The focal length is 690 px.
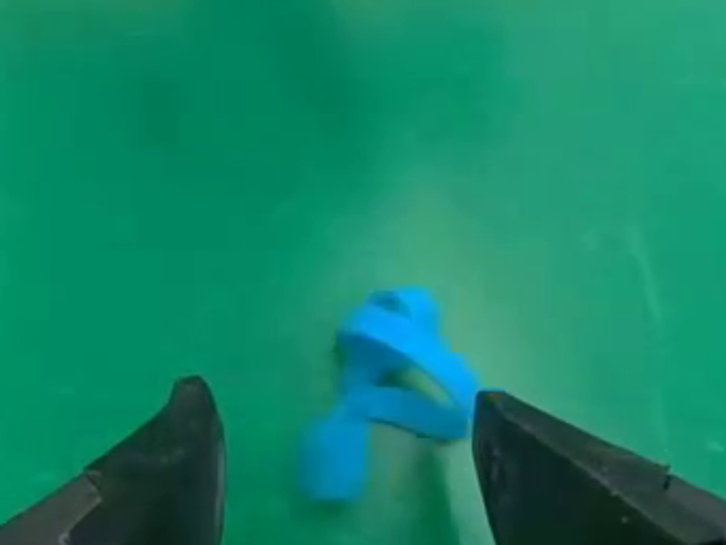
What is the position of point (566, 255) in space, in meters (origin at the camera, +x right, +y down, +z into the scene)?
(0.042, -0.003, 0.150)

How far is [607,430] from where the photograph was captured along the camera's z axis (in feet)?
0.446

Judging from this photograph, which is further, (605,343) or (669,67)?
(669,67)

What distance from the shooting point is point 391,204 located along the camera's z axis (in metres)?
0.152

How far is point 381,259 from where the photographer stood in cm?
14.6

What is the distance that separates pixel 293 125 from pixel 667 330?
0.090 metres

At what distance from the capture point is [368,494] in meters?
0.128

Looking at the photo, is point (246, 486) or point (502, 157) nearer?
point (246, 486)

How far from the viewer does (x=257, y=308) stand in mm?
140

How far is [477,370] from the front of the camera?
139mm

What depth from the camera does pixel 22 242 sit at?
14.2cm

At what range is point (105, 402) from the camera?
13.0cm

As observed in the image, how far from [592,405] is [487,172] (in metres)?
0.054

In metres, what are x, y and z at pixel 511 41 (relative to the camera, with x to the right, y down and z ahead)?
(0.035, -0.055, 0.171)

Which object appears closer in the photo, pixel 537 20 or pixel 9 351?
pixel 9 351

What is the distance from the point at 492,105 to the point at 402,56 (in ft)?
0.079

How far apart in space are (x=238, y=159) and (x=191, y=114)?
0.054ft

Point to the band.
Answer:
(391,390)
